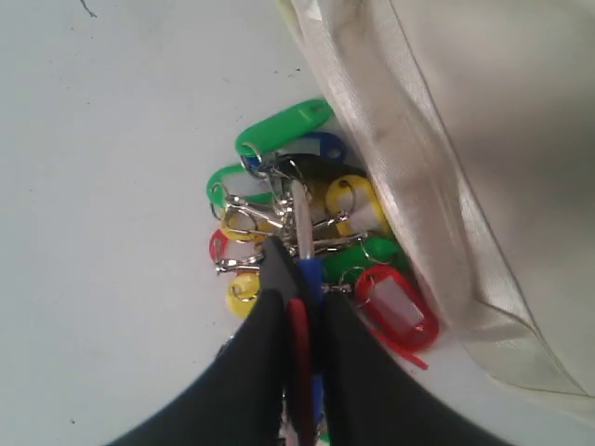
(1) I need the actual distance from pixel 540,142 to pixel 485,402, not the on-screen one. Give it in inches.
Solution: 4.8 inches
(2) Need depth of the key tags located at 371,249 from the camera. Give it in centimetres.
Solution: 20.7 centimetres
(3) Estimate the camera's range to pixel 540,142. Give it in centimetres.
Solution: 16.9 centimetres
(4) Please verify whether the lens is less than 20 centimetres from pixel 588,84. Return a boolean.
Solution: True
